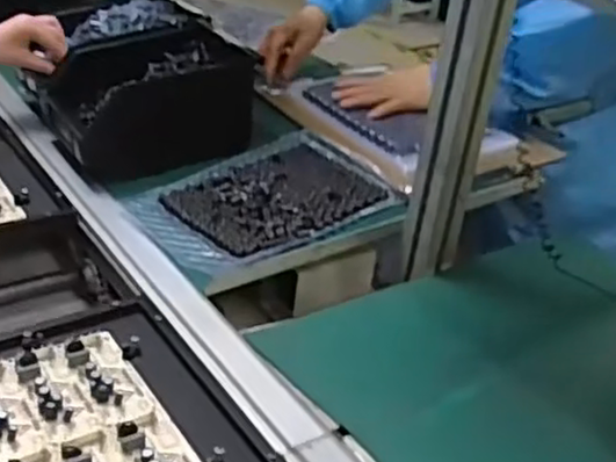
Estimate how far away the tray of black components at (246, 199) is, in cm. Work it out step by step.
Endpoints: (159, 247), (369, 167)
Real size ≈ 24.0 cm
Apparent size = √((369 − 159)² + (247 − 167)²) = 225 px
Focal length ≈ 800 px
Depth = focal length × real size ÷ apparent size = 800 × 24.0 ÷ 225 = 85.3 cm
